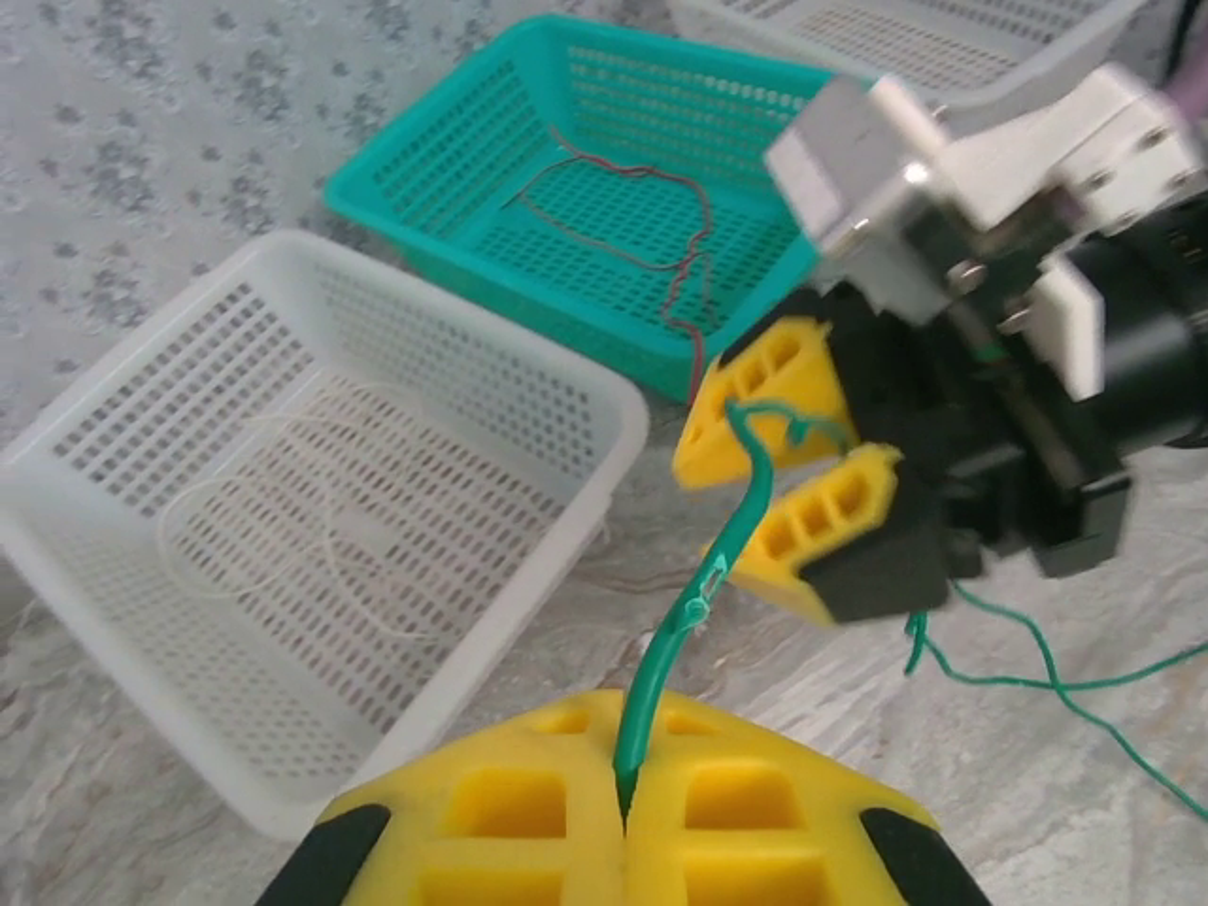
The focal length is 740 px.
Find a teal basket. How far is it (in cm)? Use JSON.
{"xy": [693, 112], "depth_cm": 58.0}
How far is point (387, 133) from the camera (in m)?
0.564
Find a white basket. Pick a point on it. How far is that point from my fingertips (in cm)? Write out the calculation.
Where the fingertips would meet: at (623, 732), depth ~ 9.3 cm
White basket: at (480, 472), depth ~ 49.8 cm
Forward = object depth - fingertip depth = 49.8 - 9.3 = 40.5 cm
Right of the fingertips ~ -9.0 cm
Down from the fingertips ~ -2.3 cm
Distance = sqrt(forward**2 + right**2 + down**2) = sqrt(40.5**2 + (-9.0)**2 + (-2.3)**2) = 41.6 cm
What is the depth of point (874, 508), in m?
0.176
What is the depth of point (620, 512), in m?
0.469
